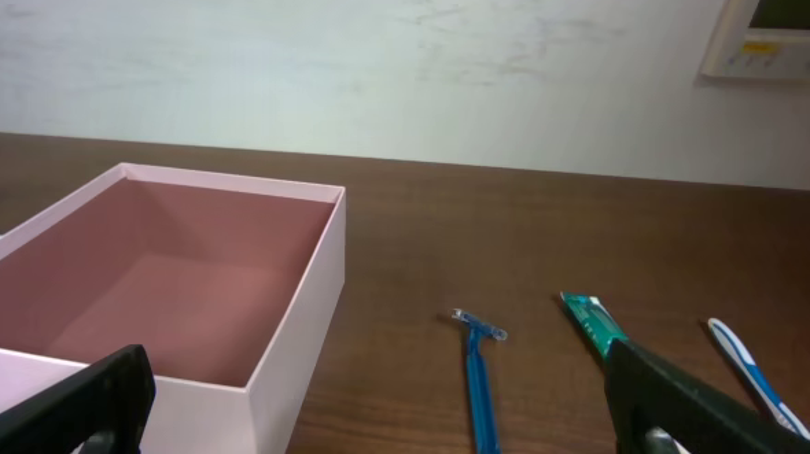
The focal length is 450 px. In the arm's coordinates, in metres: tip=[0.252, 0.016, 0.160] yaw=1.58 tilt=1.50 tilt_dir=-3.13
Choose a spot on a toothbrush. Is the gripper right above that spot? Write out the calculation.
Toothbrush: pixel (735, 350)
Going straight down, the gripper lands: below the image
Gap right in the image ≈ 0.272 m
Gap up in the image ≈ 0.168 m
Image right, in the arm's axes = (cos(yaw), sin(yaw)) = (cos(1.58), sin(1.58)) = (-0.009, 1.000)
Image up, in the arm's axes = (-sin(yaw), cos(yaw)) = (-1.000, -0.009)
Move = gap right * image right + gap up * image up = 0.272 * (-0.009, 1.000) + 0.168 * (-1.000, -0.009) = (-0.170, 0.270) m
Goal = tip + move = (0.252, 0.016) + (-0.170, 0.270) = (0.082, 0.286) m
Distance to move = sqrt((-0.170)^2 + 0.270^2) = 0.319 m
Lined up (within 0.02 m)? 0.319 >= 0.02, so no
